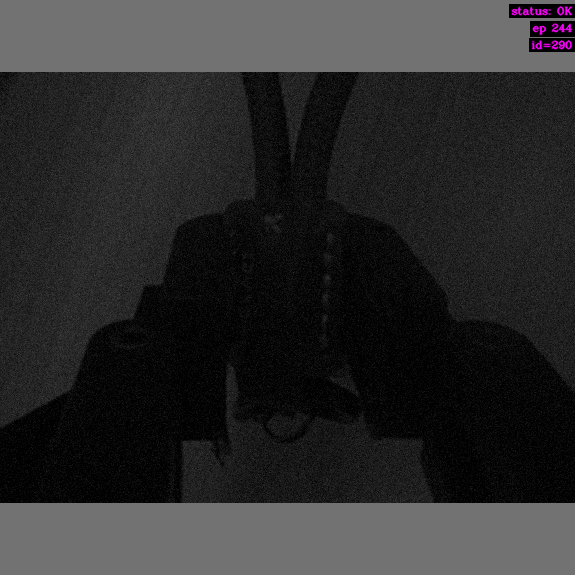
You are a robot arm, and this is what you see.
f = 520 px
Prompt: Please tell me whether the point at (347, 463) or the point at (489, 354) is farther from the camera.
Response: the point at (347, 463)

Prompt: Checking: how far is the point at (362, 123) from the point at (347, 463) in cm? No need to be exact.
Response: 14 cm

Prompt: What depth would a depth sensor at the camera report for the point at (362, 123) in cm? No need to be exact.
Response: 22 cm

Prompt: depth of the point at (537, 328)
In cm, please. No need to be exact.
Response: 22 cm

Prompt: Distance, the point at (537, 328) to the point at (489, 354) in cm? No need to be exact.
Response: 16 cm

